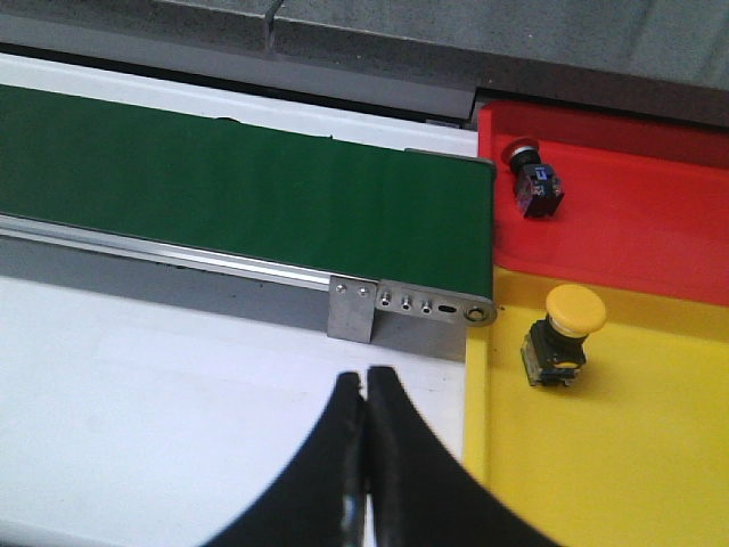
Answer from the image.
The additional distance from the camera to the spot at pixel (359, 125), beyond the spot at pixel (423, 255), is 9 in.
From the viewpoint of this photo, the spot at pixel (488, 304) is 15 in away.
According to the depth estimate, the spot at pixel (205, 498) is 13 in from the camera.
